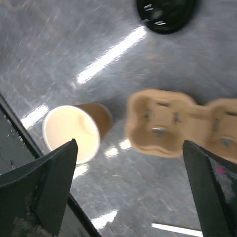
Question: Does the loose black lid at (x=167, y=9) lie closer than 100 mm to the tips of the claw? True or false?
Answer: False

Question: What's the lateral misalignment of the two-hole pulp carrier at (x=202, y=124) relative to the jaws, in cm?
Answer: Right 10.2 cm

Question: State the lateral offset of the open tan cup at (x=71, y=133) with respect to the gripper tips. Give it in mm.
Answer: Left 103 mm

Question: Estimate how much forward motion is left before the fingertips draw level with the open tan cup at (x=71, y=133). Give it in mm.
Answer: 117 mm

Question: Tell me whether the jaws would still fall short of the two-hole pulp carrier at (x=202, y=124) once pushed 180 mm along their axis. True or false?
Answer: False

